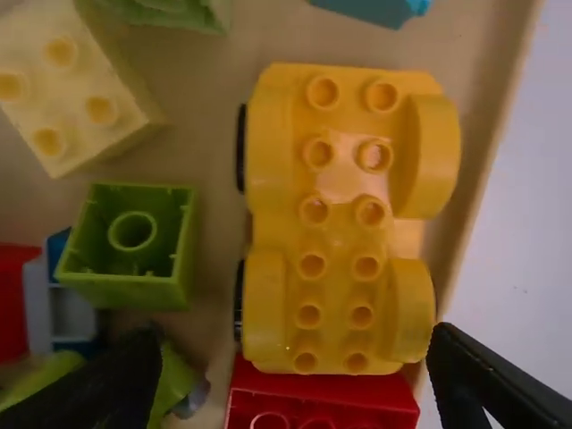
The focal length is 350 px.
Query: The green block at column 130, row 247 — how far ahead of the fingertips along the approach axis? Answer in a sentence.
Result: Along where the gripper points, the separation between its tips and the green block at column 130, row 247 is 2 centimetres.
Query: To point the jaws dead-on at the green block at column 130, row 247, how much should they move horizontally and vertically in the gripper's own frame? Answer in a sentence.
Result: Relative to where the gripper currently aims, the green block at column 130, row 247 lies 5 centimetres left and 2 centimetres up.
Query: How far does the TCP still need to travel forward to reach the level of the pale yellow block at column 76, row 88? Answer in a sentence.
Result: The fingertips would draw even with the pale yellow block at column 76, row 88 after a forward move of 3 centimetres.
Query: From the wrist camera, does the pale yellow block at column 76, row 88 show up left or right of the gripper? Answer in a sentence.
Result: For alignment with the pale yellow block at column 76, row 88, the direction of travel is left.
Query: How far laterally do the gripper fingers have to travel to be aligned with the red block at column 322, row 402? Answer in a sentence.
Result: The lateral shift required before the jaws line up with the red block at column 322, row 402 is 1 centimetre right.
